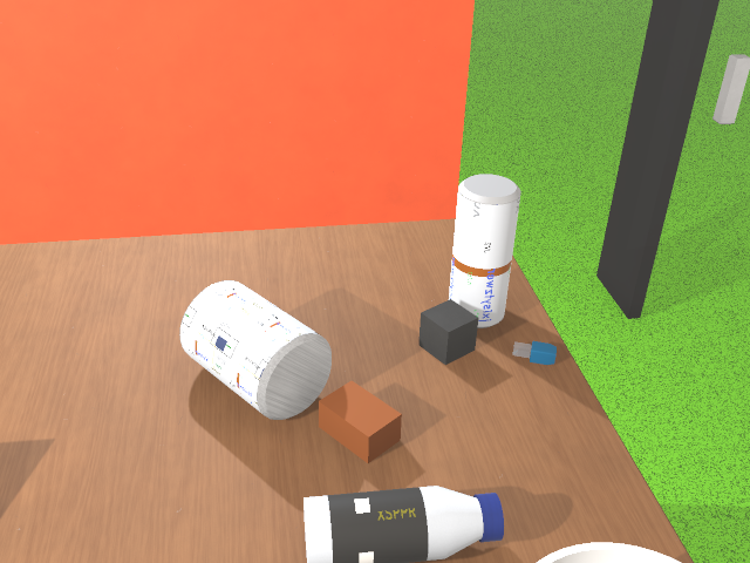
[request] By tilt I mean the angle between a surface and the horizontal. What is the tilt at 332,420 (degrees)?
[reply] 89 degrees.
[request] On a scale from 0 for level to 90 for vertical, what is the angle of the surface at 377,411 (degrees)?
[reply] 0 degrees.
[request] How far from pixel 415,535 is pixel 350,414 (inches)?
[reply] 5 inches.
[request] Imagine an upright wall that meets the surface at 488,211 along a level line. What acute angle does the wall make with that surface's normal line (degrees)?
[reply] 90 degrees.
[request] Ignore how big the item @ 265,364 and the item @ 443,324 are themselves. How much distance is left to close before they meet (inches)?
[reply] 4 inches.
